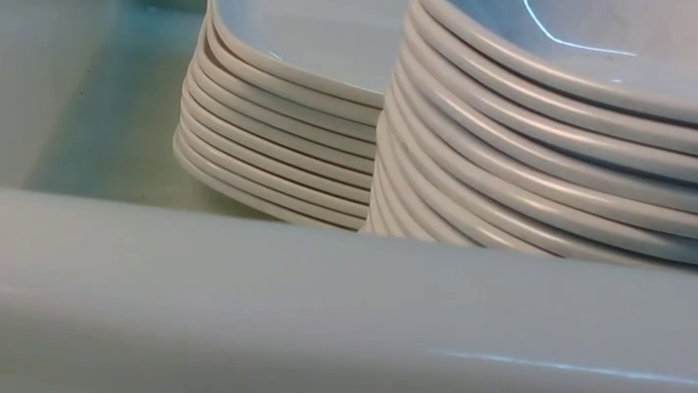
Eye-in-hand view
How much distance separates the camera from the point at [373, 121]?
33.0 centimeters
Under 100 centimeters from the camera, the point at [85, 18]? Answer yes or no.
yes
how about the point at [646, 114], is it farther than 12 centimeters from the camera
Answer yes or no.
yes
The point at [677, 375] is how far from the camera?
12.0 centimeters
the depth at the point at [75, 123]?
47.3 centimeters
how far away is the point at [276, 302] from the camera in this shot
12.5 centimeters
